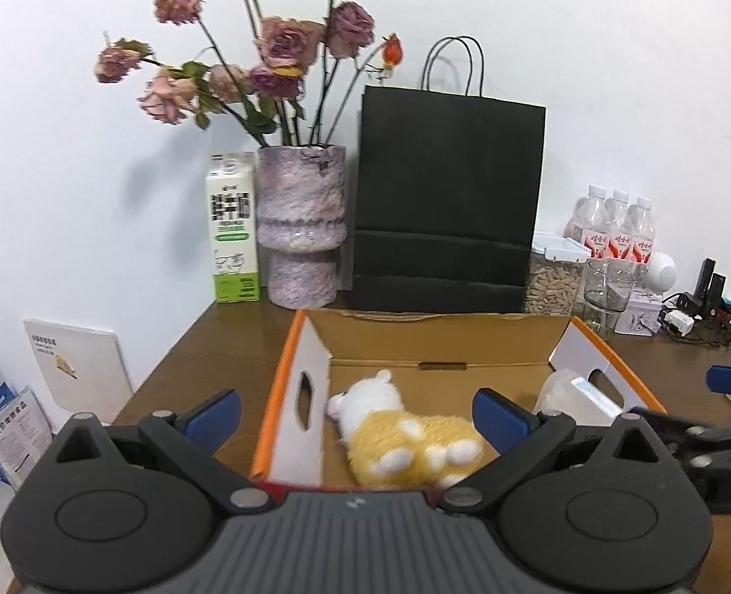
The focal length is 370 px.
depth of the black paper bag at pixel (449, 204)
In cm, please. ~48.2 cm
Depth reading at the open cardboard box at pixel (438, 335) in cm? ~40.9 cm
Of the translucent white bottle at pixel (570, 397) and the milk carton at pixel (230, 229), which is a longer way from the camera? The milk carton
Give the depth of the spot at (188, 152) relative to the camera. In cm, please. ~57.1 cm
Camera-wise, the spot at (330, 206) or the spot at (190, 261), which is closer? The spot at (330, 206)
